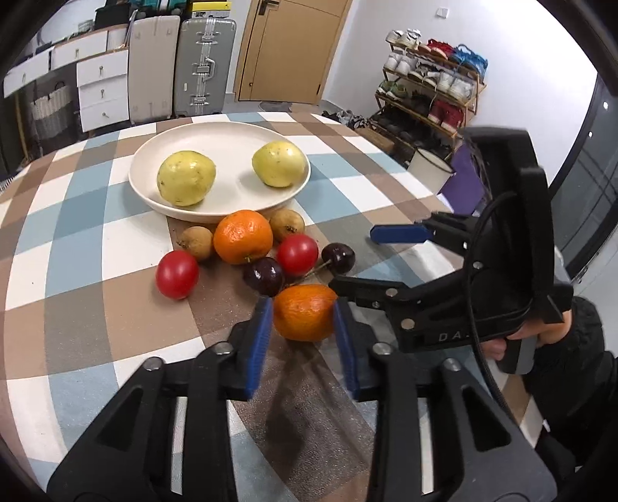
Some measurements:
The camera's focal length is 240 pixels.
Q: How far from the camera would you say the shoe rack at (432, 89) is, in cm?
A: 103.5 centimeters
Q: When you look at this picture and think about how far things are from the camera, which would you say is nearer, the cream plate at (231, 131) or pixel (282, 235)?
A: pixel (282, 235)
Q: Report the depth value at pixel (148, 123). Answer in cm.
A: 114.0 centimeters
Q: Which of the two, pixel (311, 111) or pixel (308, 355), is further from the camera?
A: pixel (311, 111)
Q: Camera distance of pixel (284, 61), in cm?
A: 168.1 centimeters
Q: Tell me the distance from the viewpoint to pixel (353, 383). Answer in cm.
A: 6.7 centimeters
Q: Please report the distance between the lens and pixel (383, 323). Answer in cm.
A: 17.1 centimeters
